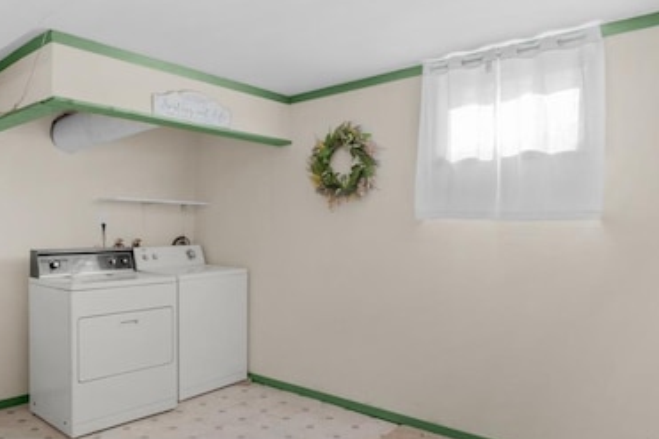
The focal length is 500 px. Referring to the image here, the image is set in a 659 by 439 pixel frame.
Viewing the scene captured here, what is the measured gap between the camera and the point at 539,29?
284cm

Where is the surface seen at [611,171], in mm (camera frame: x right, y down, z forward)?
(1437, -246, 2806)

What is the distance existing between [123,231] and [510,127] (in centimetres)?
309

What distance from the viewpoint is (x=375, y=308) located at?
360 centimetres

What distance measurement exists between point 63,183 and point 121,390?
1.69 m

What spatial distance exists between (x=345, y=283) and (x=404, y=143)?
1.10 meters

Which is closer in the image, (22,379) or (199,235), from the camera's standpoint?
(22,379)

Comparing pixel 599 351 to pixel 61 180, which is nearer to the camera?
pixel 599 351

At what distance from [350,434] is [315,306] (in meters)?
1.00

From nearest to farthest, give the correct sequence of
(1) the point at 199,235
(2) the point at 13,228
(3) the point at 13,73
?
(3) the point at 13,73 < (2) the point at 13,228 < (1) the point at 199,235

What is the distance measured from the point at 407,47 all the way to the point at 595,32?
95cm

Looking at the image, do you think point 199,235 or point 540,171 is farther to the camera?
point 199,235

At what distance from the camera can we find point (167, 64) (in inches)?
121

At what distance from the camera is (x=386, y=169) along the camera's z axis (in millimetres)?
3583

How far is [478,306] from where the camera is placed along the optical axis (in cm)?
319

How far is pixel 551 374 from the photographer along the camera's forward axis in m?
2.96

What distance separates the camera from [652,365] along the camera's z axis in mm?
2697

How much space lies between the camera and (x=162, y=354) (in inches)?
137

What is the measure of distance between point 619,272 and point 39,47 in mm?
3328

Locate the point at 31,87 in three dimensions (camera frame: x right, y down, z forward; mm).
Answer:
(-1707, -751, 2629)

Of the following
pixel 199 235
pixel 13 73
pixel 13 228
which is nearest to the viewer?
pixel 13 73

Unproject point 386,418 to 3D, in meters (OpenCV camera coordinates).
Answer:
(0.37, 1.39, 3.53)

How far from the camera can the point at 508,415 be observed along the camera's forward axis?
10.1 feet
